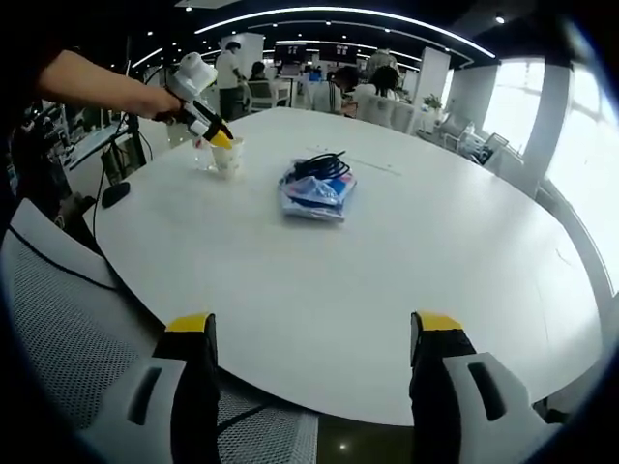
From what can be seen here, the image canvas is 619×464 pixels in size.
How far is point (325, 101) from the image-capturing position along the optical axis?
170.9 centimetres

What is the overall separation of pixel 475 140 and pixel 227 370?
10.805 ft

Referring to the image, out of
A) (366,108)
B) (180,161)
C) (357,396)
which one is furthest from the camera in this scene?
(366,108)

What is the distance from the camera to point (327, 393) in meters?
0.152

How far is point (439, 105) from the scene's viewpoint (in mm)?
2326

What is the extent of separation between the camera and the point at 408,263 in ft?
0.949

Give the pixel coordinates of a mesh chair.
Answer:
(68,319)

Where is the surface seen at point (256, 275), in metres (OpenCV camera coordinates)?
(-0.071, 0.063, 0.253)

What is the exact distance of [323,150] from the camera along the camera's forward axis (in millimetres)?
588

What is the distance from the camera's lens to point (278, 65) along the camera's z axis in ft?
8.889

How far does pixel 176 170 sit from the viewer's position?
0.447 meters

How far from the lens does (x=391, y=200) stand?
41.5cm

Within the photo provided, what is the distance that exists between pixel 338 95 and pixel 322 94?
0.171 meters

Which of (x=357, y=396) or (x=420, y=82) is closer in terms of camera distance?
(x=357, y=396)

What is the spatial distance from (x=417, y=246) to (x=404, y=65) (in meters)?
5.857

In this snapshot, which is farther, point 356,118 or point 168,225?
point 356,118

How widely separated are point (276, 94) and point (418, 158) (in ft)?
8.461

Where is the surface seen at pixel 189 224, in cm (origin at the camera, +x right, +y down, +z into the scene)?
(-21.2, -0.5, 30.7)
